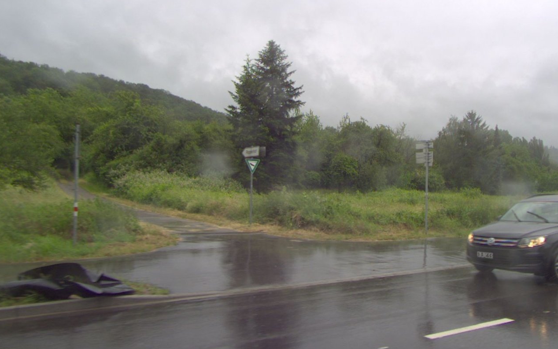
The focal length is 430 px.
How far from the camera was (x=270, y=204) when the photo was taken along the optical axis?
17.2 metres

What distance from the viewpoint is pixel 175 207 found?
24.1 meters

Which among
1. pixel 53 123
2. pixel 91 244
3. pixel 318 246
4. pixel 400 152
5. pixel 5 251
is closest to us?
pixel 5 251

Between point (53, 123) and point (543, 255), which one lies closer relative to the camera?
point (543, 255)

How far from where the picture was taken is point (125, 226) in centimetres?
1287

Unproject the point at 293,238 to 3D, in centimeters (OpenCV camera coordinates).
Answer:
(46, 190, 1335)

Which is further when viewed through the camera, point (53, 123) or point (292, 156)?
point (53, 123)

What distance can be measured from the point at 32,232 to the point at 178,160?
120 ft

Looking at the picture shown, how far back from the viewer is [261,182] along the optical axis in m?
48.7

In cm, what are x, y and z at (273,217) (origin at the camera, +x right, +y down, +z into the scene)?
(-21, 163, 1708)

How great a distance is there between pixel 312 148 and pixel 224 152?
14.6m

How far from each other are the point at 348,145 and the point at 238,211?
4240 centimetres

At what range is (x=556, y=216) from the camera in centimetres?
812

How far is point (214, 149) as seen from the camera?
5641cm

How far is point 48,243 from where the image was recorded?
31.7ft

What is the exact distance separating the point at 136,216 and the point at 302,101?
38.1 metres

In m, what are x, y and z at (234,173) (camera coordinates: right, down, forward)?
(-4.88, -0.05, 48.90)

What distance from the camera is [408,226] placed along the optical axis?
17.8m

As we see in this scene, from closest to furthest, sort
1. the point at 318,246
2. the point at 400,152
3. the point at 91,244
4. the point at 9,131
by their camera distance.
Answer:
1. the point at 91,244
2. the point at 318,246
3. the point at 9,131
4. the point at 400,152

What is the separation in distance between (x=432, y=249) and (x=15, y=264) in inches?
578

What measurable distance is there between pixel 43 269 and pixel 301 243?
874 centimetres

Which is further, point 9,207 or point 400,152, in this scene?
point 400,152

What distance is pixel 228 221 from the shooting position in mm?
17046
